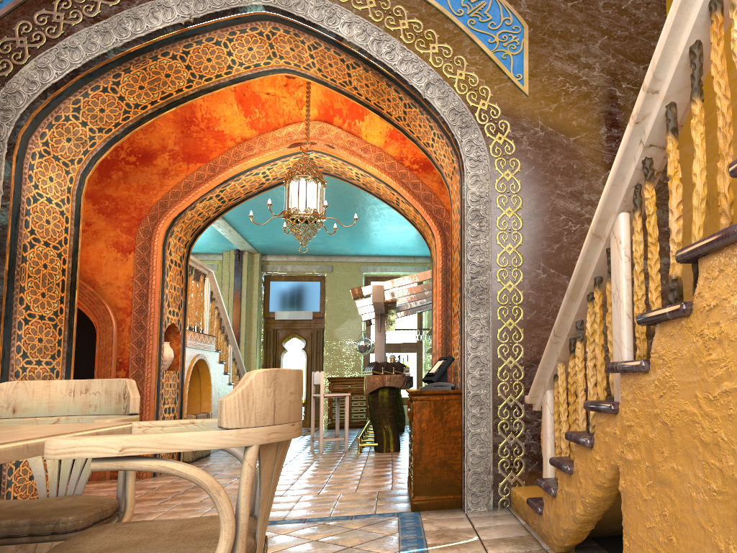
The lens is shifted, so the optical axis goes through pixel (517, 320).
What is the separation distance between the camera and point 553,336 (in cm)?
394

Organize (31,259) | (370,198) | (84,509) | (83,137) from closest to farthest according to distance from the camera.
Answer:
(84,509) → (31,259) → (83,137) → (370,198)

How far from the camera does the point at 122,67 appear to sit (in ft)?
17.2

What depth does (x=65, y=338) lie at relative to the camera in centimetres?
568

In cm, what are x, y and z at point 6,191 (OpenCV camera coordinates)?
(-404, -102, 483)

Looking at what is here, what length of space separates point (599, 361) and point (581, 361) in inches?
13.6

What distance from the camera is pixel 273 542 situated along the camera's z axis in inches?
173

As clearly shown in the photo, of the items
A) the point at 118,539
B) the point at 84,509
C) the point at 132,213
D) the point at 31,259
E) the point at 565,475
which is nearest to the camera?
the point at 118,539

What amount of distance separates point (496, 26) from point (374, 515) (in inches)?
179

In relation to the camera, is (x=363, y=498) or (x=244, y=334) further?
(x=244, y=334)

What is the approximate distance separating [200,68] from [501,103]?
2.89 metres

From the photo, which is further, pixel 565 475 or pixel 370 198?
pixel 370 198

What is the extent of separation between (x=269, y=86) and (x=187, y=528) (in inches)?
293

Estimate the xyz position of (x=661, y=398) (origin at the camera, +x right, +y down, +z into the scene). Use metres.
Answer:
(0.57, 0.31, 2.40)

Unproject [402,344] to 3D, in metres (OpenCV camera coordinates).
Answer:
(-3.00, 0.64, 16.26)

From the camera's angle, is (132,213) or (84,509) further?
(132,213)

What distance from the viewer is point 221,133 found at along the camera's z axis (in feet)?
26.9

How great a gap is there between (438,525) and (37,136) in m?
4.65

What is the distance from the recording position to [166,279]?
8.19 metres

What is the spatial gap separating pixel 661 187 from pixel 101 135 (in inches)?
211

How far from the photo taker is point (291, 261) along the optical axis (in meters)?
15.8

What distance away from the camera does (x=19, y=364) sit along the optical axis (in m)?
4.98

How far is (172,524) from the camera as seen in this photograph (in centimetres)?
203
